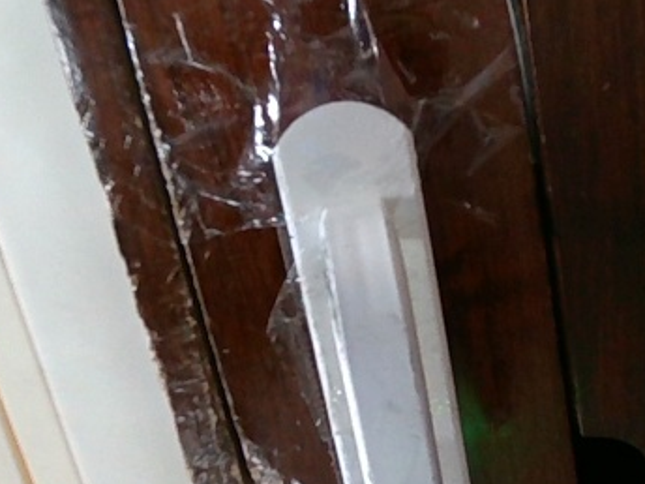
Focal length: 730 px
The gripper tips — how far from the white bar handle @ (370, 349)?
0.044 meters
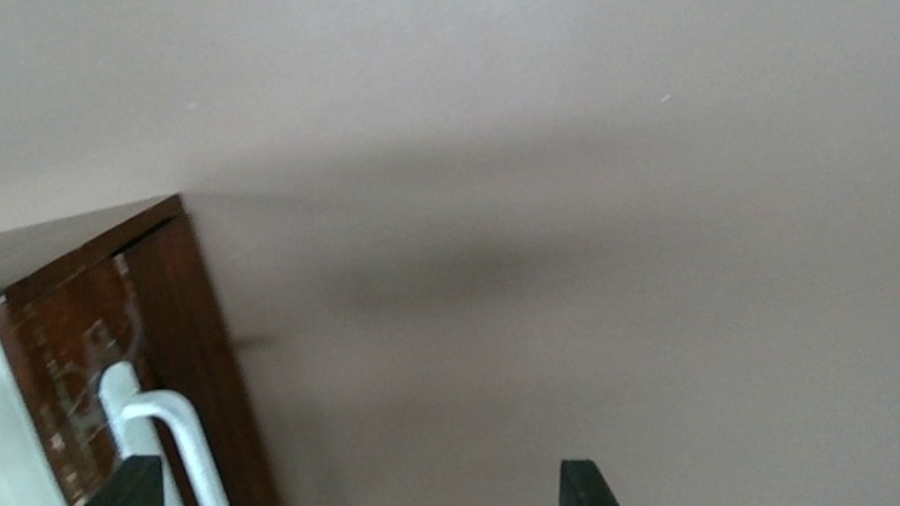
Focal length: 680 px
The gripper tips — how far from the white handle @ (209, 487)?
0.249 meters
